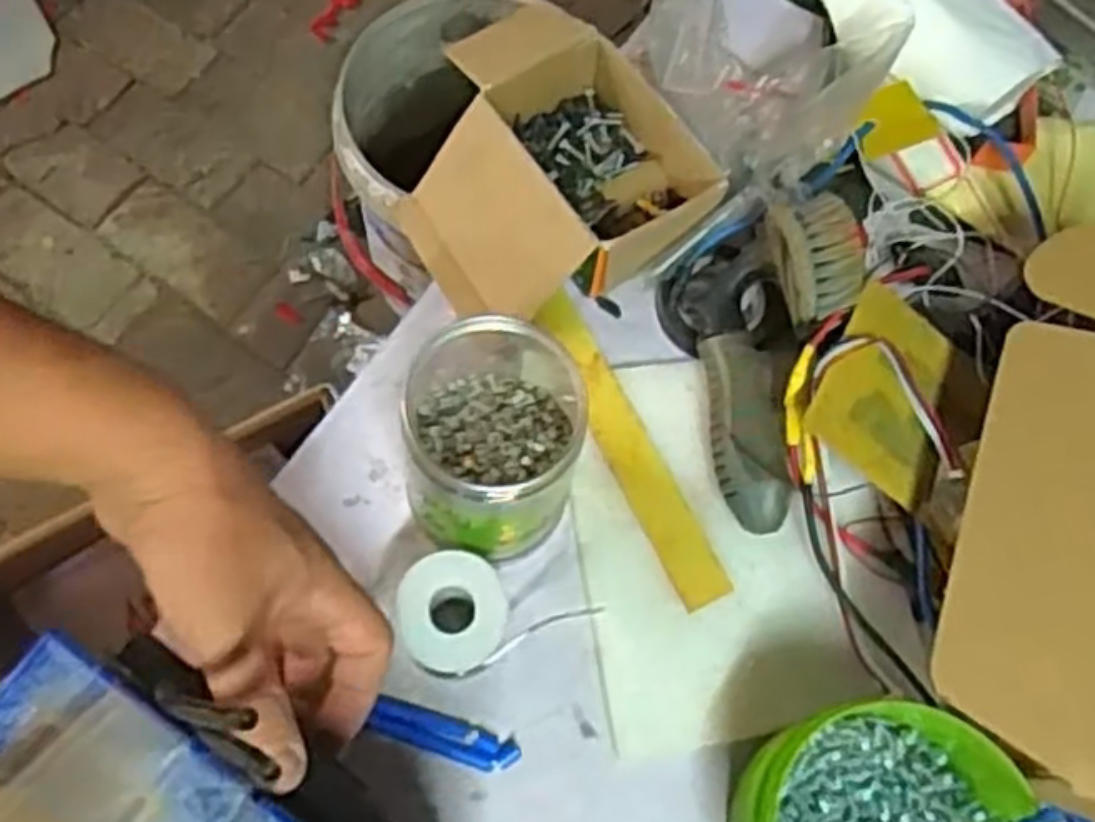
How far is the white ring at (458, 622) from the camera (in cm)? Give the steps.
Edge pixels: (451, 550), (451, 678)
Real span ≈ 6.2 cm
Span in the image = 678 - 550 = 128 px
Focal length ≈ 1070 px
Distance from the camera = focal length * real span / span in the image = 1070 * 6.2 / 128 = 51.8 cm
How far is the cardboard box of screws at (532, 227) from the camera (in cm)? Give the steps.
Edge pixels: (422, 264), (645, 80)
Real span ≈ 17.2 cm
Span in the image = sqrt((645 - 422)^2 + (264 - 80)^2) = 289 px
Distance from the camera = focal length * real span / span in the image = 1070 * 17.2 / 289 = 63.7 cm
